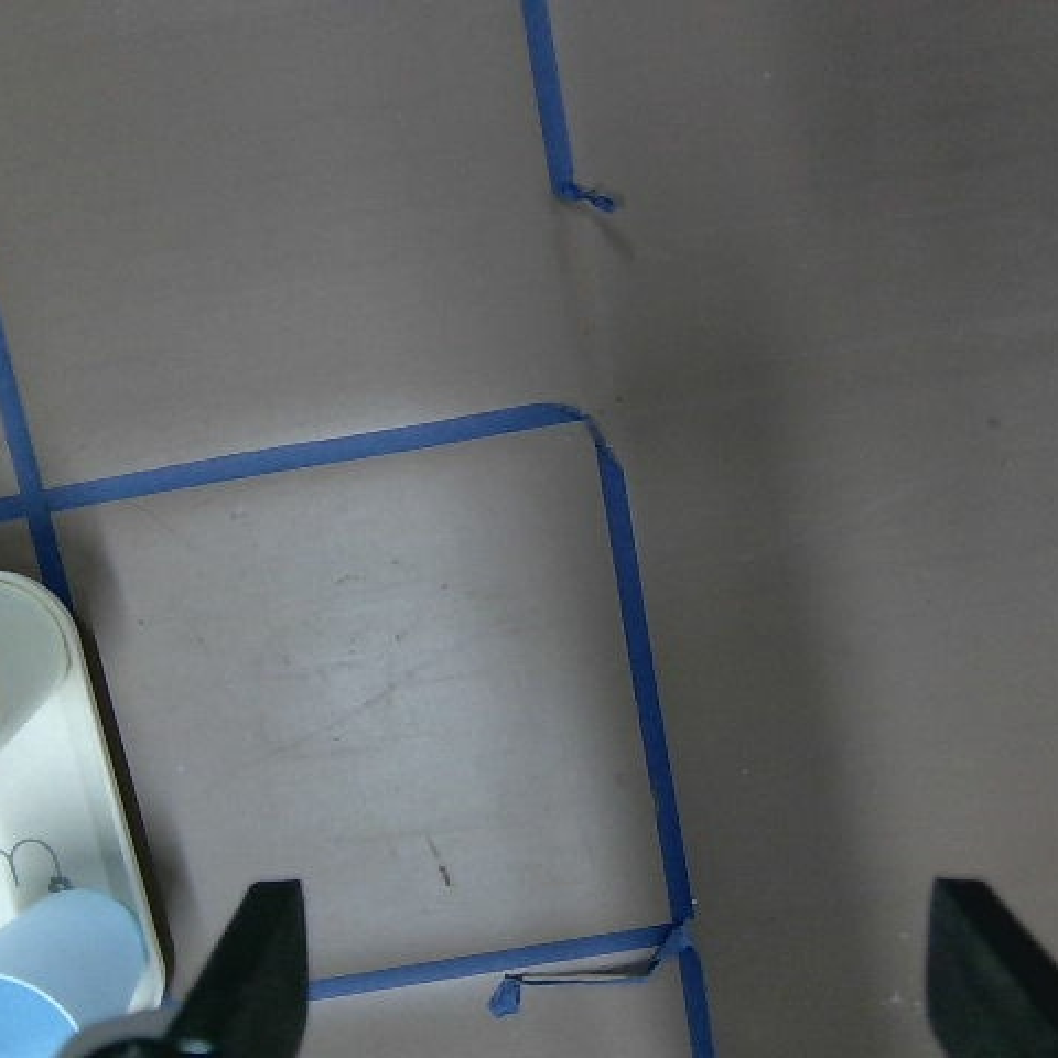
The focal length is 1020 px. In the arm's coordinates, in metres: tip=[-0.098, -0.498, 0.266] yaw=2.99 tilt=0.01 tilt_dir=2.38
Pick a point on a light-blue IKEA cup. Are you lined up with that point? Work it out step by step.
Light-blue IKEA cup: at (60, 970)
Going straight down, the gripper lands at: (573, 589)
Gap right in the image ~ -0.199 m
Gap up in the image ~ -0.133 m
Image right, in the arm's axes = (cos(yaw), sin(yaw)) = (cos(2.99), sin(2.99)) = (-0.989, 0.151)
Image up, in the arm's axes = (-sin(yaw), cos(yaw)) = (-0.151, -0.989)
Move = gap right * image right + gap up * image up = -0.199 * (-0.989, 0.151) + (-0.133) * (-0.151, -0.989) = (0.217, 0.101) m
New position = tip + move = (-0.098, -0.498) + (0.217, 0.101) = (0.119, -0.397) m
Length of the move = sqrt(0.217**2 + 0.101**2) = 0.239 m
Lined up (within 0.02 m)? 0.239 >= 0.02, so no
